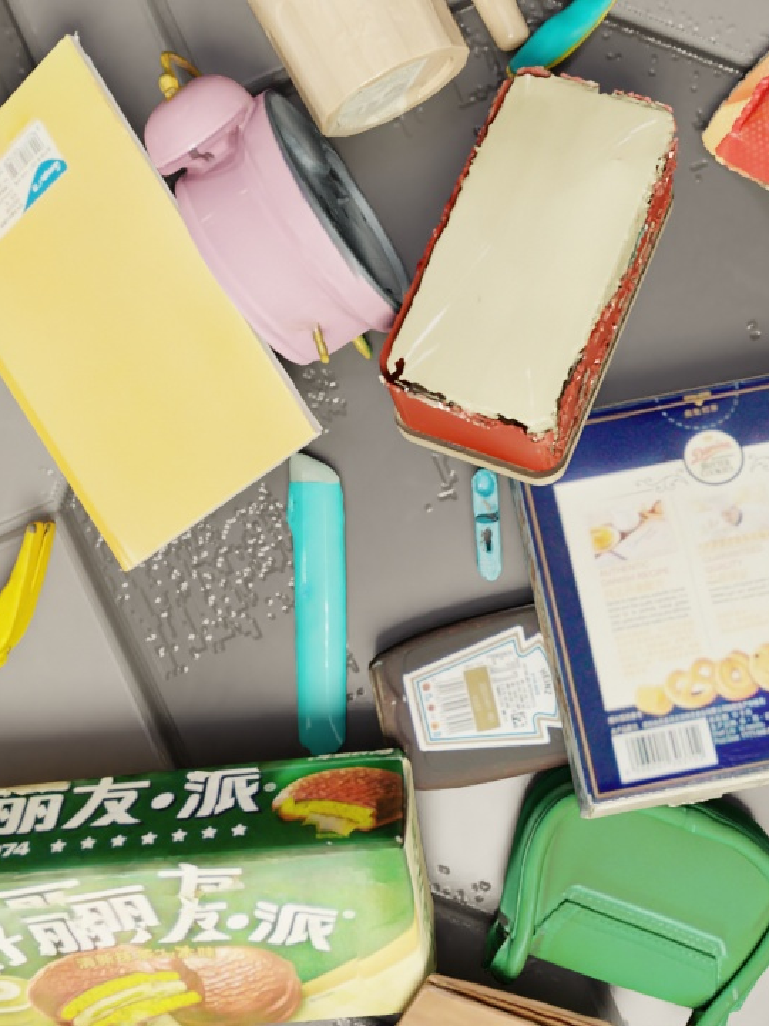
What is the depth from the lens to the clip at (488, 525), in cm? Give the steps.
Edge pixels: (483, 468), (490, 582)
Actual span across the view ≈ 5.6 cm
Span in the image = √((490 - 483)² + (582 - 468)²) = 114 px
Focal length ≈ 1310 px
Distance from the camera = focal length × actual span / span in the image = 1310 × 5.6 / 114 = 64.4 cm
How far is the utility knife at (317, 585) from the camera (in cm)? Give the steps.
Edge pixels: (313, 456), (326, 754)
Actual span across the view ≈ 14.7 cm
Span in the image = √((326 - 313)² + (754 - 456)²) = 298 px
Distance from the camera = focal length × actual span / span in the image = 1310 × 14.7 / 298 = 64.6 cm
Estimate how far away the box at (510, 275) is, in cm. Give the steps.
Edge pixels: (602, 91), (454, 457)
Actual span across the view ≈ 17.5 cm
Span in the image = √((602 - 454)² + (457 - 91)²) = 395 px
Distance from the camera = focal length × actual span / span in the image = 1310 × 17.5 / 395 = 58.0 cm
